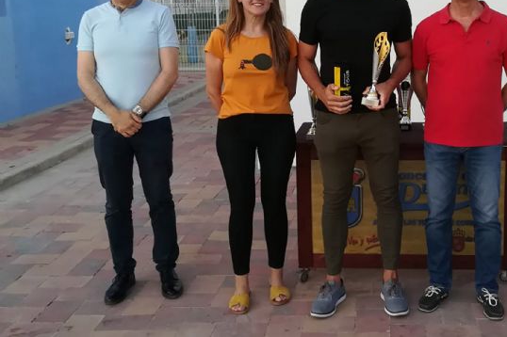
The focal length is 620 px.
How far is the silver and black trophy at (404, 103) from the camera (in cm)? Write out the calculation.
Edge pixels: (405, 78), (406, 130)
Real size ≈ 29.8 cm
Size in the image = √((406 − 405)² + (130 − 78)²) = 52 px
Depth = focal length × real size / size in the image = 620 × 29.8 / 52 = 355.3 cm
